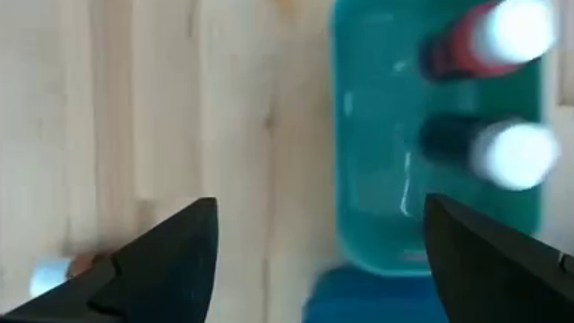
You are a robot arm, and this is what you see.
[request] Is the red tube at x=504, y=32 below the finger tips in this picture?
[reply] no
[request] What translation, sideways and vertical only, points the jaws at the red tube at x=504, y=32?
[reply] 7.6cm right / 3.2cm up
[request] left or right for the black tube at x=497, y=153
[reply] right
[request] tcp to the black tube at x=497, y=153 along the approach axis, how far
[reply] 7.9cm
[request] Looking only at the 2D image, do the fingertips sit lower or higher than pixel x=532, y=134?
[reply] lower
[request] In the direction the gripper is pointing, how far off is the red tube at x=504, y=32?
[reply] 9.3cm
